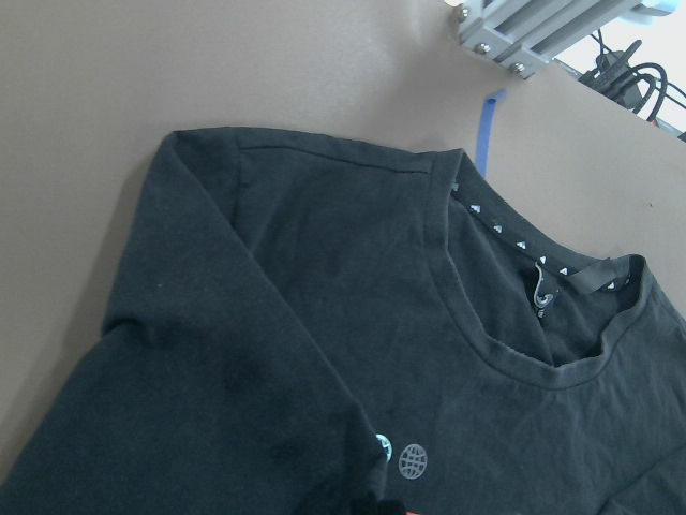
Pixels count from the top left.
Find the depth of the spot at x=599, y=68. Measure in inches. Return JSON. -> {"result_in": 20.3}
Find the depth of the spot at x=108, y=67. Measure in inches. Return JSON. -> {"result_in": 9.1}
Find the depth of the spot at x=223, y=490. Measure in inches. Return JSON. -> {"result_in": 8.1}
